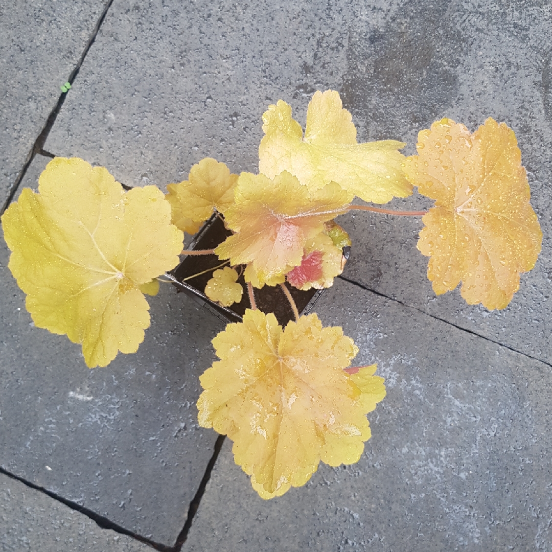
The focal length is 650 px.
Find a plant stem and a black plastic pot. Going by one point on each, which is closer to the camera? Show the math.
Plant stem: at (386, 211), depth ≈ 37.2 cm
Black plastic pot: at (236, 309), depth ≈ 45.2 cm
Compare the depths: 37.2 < 45.2
Closer to the camera: plant stem
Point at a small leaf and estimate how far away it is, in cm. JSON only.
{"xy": [475, 210], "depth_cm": 34.4}
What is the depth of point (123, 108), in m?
0.531
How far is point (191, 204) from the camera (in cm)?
38.8
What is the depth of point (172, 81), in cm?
53.8
